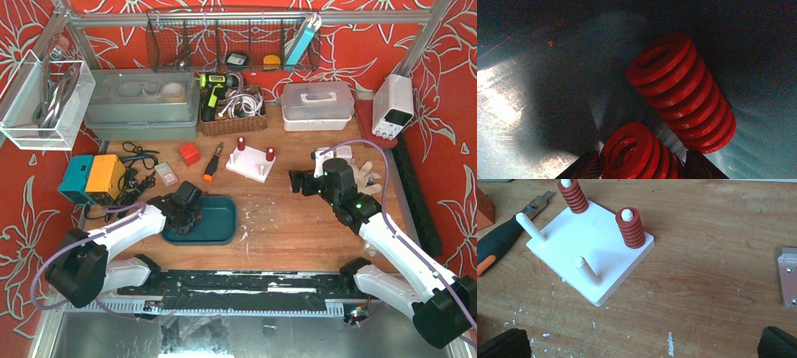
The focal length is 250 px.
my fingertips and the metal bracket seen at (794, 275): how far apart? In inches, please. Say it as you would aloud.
ten inches
